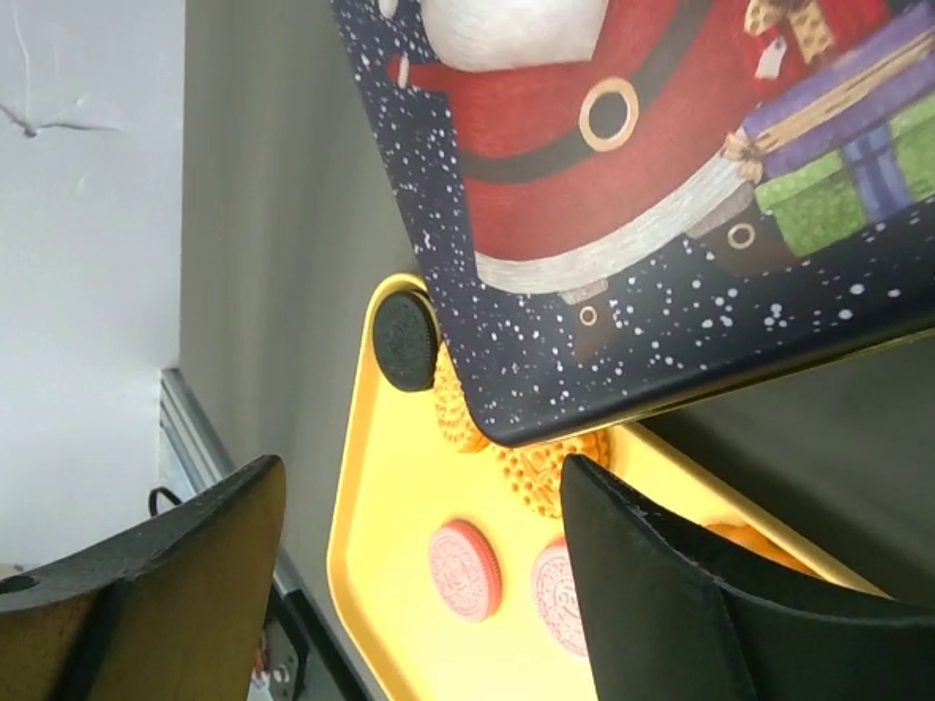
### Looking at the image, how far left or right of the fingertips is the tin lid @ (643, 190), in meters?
About 0.042 meters to the right, I think.

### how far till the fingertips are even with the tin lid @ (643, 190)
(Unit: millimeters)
Still 20 millimeters.

